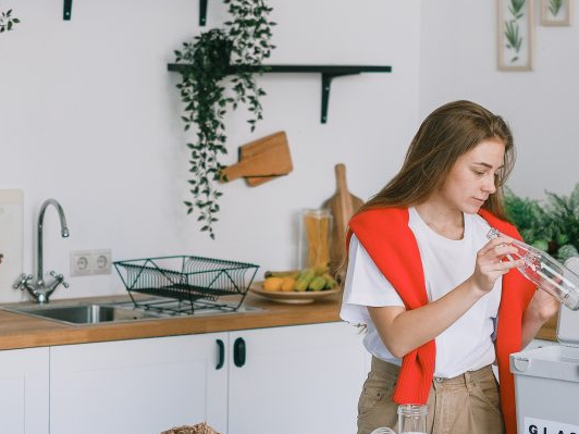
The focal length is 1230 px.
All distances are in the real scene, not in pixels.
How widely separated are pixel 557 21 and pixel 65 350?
2209mm

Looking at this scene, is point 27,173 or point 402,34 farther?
point 402,34

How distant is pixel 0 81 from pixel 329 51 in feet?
4.47

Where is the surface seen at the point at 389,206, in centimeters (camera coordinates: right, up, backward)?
(23, 2, -280)

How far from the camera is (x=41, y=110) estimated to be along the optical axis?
13.7 feet

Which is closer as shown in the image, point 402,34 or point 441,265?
point 441,265

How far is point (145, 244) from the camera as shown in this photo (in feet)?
14.5

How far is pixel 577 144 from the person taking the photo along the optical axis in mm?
4531

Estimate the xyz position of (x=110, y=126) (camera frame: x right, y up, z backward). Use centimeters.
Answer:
(-63, 32, -431)

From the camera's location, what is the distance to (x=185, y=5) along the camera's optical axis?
4458 millimetres

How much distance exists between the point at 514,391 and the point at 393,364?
279 millimetres

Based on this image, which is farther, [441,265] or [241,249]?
[241,249]

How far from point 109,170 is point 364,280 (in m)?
1.82

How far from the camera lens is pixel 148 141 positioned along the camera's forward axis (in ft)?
14.4

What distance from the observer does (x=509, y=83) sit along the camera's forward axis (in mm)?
4781

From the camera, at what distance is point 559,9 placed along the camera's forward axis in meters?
4.56

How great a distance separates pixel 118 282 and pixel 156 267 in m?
0.20

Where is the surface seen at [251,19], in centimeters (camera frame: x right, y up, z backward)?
(-14, 73, -450)

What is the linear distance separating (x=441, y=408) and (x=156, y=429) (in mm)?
1355

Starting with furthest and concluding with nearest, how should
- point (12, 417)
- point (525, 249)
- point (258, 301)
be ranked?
point (258, 301) → point (12, 417) → point (525, 249)

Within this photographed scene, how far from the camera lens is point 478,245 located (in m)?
2.87

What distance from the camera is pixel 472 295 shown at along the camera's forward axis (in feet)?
8.18

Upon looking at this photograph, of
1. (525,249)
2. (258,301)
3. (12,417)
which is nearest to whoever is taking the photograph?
(525,249)
